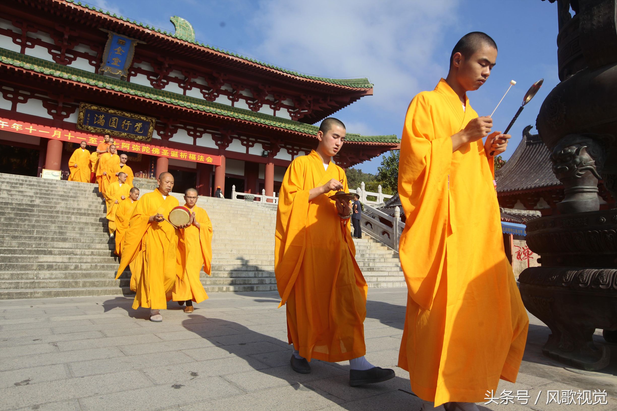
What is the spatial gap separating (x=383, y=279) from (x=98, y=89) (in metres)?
10.1

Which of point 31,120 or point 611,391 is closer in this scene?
point 611,391

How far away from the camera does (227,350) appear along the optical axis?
119 inches

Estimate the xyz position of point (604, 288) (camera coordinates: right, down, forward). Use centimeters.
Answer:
(187, 52, 251)

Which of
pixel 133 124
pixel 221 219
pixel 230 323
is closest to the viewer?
pixel 230 323

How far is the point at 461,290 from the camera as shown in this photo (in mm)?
1674

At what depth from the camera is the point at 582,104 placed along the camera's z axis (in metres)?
2.91

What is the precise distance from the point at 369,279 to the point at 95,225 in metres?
6.30

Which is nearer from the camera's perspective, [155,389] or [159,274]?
[155,389]

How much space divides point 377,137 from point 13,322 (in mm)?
14736

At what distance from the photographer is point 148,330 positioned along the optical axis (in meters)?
3.78

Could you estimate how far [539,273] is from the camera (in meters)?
2.97

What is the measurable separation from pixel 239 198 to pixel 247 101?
4112mm

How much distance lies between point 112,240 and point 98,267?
3.97ft

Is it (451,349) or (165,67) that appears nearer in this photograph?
(451,349)

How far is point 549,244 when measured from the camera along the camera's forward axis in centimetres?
296

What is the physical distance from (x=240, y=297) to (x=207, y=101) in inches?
425

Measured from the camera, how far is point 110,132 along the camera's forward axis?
13440 millimetres

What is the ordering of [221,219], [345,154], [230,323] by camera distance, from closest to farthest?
1. [230,323]
2. [221,219]
3. [345,154]

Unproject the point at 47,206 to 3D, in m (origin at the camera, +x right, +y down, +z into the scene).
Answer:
(-6.02, 0.02, 9.15)

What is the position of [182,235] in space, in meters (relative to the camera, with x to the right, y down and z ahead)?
(-1.60, 0.39, 5.07)

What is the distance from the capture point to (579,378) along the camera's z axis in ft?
7.98

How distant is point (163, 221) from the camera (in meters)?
4.67
